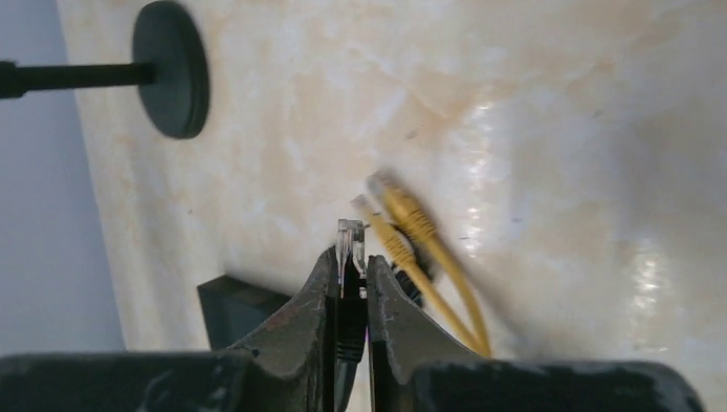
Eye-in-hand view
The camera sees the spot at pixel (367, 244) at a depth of 26.3 cm.
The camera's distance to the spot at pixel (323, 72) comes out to 25.4 cm.
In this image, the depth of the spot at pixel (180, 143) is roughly 40.2 cm.
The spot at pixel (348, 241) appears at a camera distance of 13.4 cm.
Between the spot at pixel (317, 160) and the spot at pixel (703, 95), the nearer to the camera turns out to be the spot at pixel (703, 95).
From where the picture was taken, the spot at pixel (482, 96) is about 19.1 cm away.
